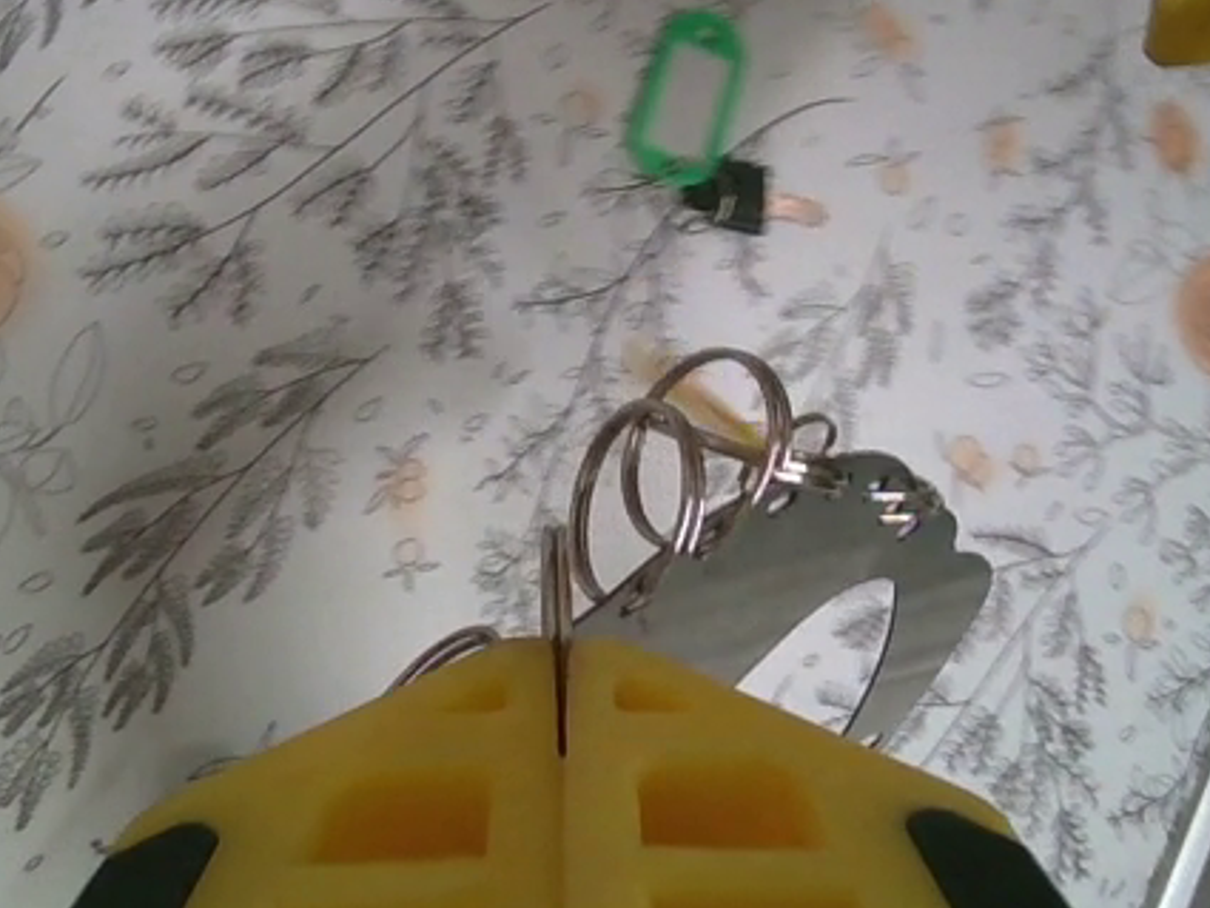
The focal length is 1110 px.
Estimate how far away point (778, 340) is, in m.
0.271
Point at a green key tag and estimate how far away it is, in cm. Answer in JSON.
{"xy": [679, 132], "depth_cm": 27.1}
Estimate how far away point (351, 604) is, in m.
0.226
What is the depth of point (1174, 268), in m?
0.322
